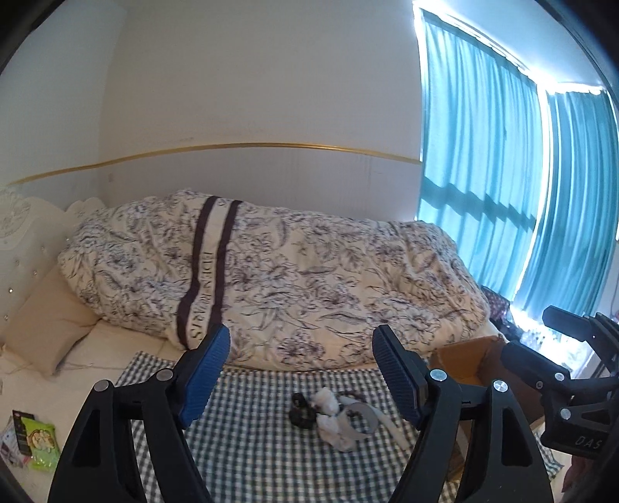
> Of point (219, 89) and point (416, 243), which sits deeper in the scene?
point (219, 89)
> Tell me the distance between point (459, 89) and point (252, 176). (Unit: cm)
154.5
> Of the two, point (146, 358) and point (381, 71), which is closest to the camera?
point (146, 358)
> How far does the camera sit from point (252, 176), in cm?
118.8
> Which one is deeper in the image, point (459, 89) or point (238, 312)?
point (459, 89)
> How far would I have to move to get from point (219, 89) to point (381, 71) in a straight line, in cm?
91.5
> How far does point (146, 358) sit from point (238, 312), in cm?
30.7
